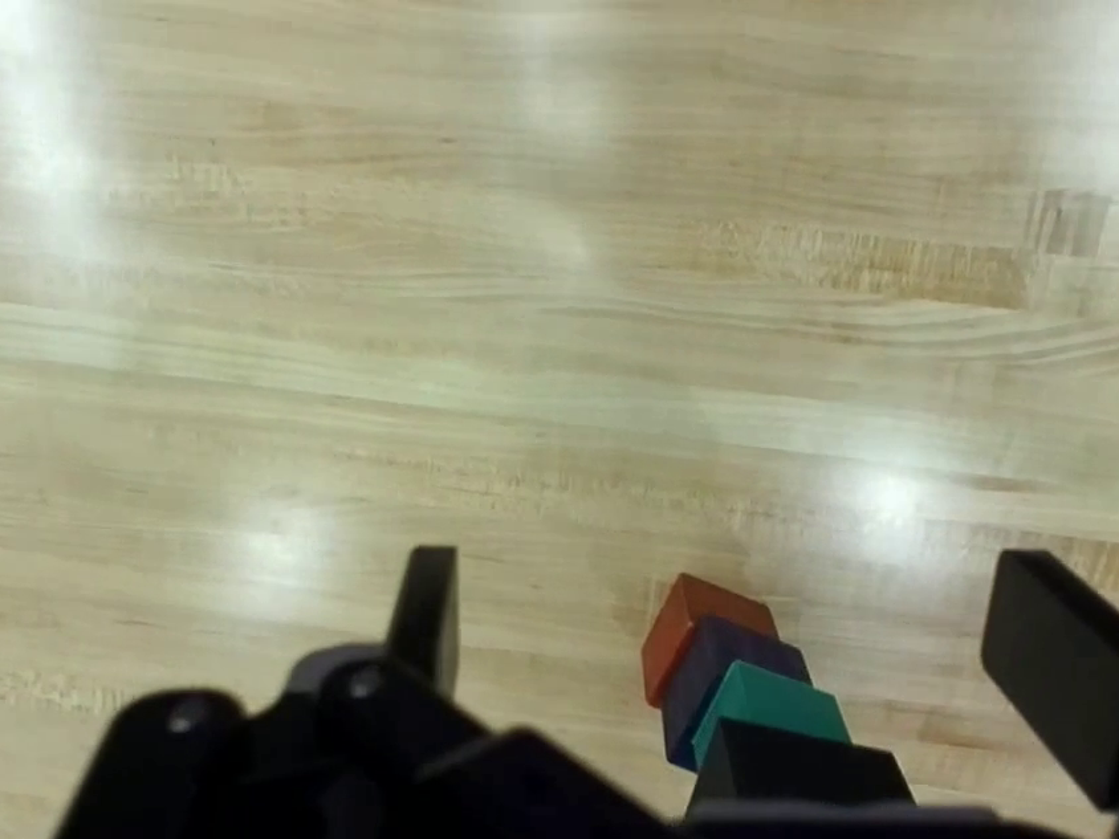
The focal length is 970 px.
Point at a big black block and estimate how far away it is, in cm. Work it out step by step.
Position in the image: (766, 764)
Opposite edges: (700, 767), (894, 757)
Apparent span = sqrt((894 - 700)**2 + (767 - 757)**2) = 194 px
Actual span ~ 7.0 cm
Distance = focal length * actual span / apparent span = 970 * 7.0 / 194 = 35.0 cm
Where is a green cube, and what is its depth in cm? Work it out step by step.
Position in the image: (761, 697)
Opposite edges: (705, 715), (830, 696)
Apparent span = sqrt((830 - 705)**2 + (715 - 696)**2) = 126 px
Actual span ~ 5.2 cm
Distance = focal length * actual span / apparent span = 970 * 5.2 / 126 = 40.0 cm
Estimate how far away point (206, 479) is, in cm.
49.7
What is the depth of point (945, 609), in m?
0.492
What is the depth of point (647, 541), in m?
0.490
